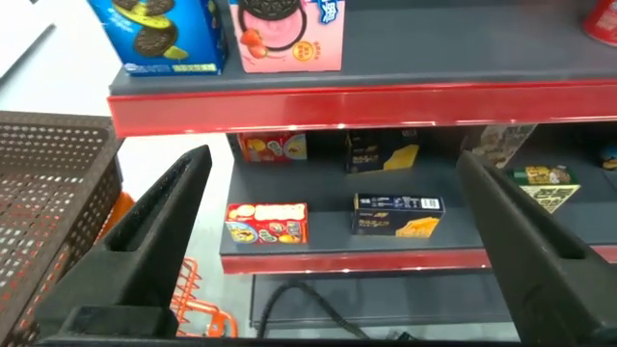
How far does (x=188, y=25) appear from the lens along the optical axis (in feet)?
0.730

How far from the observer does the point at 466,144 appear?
66.0 cm

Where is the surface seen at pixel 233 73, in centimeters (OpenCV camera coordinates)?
(-6.0, -8.3, 25.6)

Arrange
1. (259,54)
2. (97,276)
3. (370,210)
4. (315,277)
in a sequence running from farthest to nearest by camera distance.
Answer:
(315,277) > (370,210) > (259,54) > (97,276)

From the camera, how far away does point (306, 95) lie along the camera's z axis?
0.815 feet

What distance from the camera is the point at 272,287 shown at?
0.881m

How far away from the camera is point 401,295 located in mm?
888

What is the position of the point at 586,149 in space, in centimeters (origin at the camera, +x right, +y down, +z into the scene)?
(64.5, -6.3, 73.1)

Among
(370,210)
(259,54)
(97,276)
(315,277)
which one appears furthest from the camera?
(315,277)

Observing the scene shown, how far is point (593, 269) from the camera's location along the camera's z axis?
7.4 cm

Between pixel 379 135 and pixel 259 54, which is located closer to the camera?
pixel 259 54

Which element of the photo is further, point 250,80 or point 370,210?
point 370,210

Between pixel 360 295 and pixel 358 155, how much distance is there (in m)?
0.444

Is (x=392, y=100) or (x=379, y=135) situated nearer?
(x=392, y=100)

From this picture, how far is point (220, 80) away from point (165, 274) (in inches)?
7.55

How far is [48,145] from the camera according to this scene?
33.1 centimetres

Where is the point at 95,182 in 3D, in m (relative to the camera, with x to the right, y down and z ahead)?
(-0.194, 0.005, 0.288)

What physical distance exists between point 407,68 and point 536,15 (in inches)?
6.90

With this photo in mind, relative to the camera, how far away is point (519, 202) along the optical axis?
9.6 cm

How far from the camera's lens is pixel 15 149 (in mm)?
335

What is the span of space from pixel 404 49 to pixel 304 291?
2.431ft

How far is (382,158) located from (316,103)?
43.4 centimetres

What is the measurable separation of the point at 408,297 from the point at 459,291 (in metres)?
0.150
